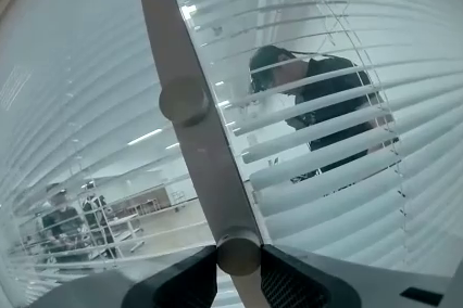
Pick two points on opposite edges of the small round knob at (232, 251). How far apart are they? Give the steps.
Real size ≈ 2.6 cm
Edge pixels: (216, 251), (260, 251)
Size in pixels = 260 − 216 = 44 px
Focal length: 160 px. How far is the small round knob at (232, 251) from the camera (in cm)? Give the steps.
Distance = focal length × real size ÷ size in pixels = 160 × 2.6 ÷ 44 = 9.5 cm
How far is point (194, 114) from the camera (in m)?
0.097
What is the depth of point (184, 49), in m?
0.109
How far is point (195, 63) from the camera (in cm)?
11.4
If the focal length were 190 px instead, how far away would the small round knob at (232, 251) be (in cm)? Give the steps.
Distance = focal length × real size ÷ size in pixels = 190 × 2.6 ÷ 44 = 11.2 cm
